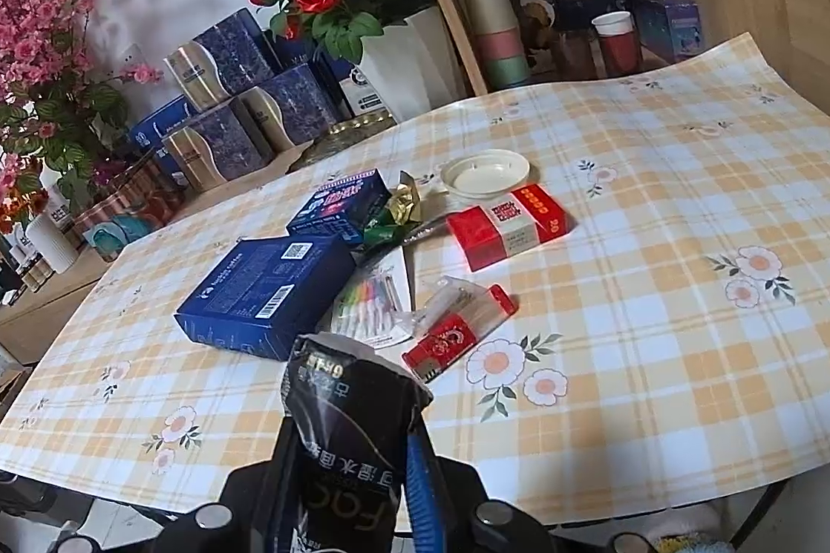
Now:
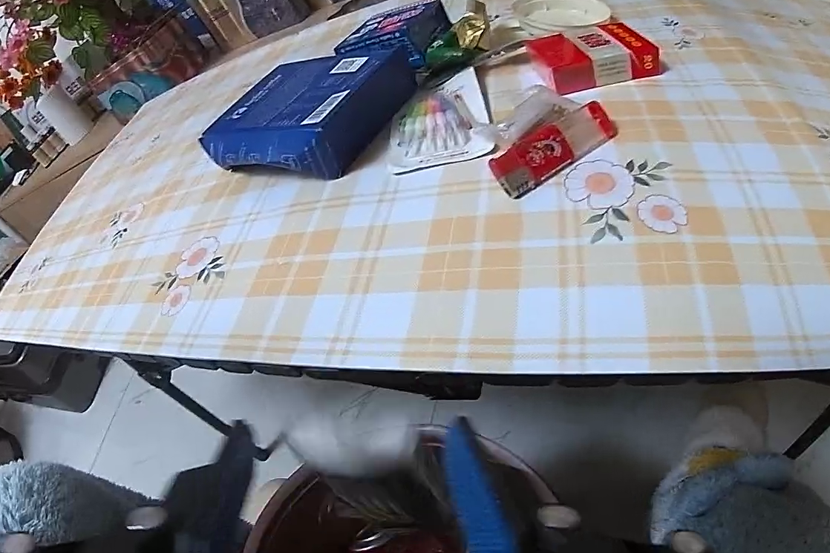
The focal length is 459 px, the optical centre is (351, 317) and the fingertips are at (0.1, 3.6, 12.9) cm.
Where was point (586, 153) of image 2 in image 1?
[487, 334]
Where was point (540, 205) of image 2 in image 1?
[444, 389]
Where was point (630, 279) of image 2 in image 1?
[510, 451]
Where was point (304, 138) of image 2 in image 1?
[258, 332]
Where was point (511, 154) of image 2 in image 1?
[420, 346]
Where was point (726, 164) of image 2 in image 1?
[613, 325]
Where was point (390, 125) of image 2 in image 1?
[331, 308]
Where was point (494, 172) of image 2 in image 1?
[407, 363]
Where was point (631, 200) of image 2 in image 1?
[520, 377]
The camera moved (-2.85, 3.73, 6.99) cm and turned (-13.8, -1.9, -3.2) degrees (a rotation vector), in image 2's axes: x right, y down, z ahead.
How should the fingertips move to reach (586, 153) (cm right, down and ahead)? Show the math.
Match in image 1: (487, 334)
Lens distortion: too large to triangulate
Estimated depth ≈ 22.0 cm
Right of the camera ≈ 13.1 cm
Down from the camera ≈ -9.2 cm
From the fingertips = (right, down, depth) − fingertips = (13.1, -9.2, 22.0) − (0.1, 3.6, 12.9) = (13.0, -12.8, 9.1) cm
Would closing now pinch that exact spot? no
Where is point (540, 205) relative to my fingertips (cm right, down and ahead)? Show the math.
Match in image 1: (444, 389)
Lens distortion: too large to triangulate
Estimated depth ≈ 21.5 cm
Right of the camera ≈ 9.6 cm
Down from the camera ≈ -5.7 cm
From the fingertips = (right, down, depth) − fingertips = (9.6, -5.7, 21.5) − (0.1, 3.6, 12.9) = (9.5, -9.3, 8.6) cm
Would closing now pinch that exact spot? no
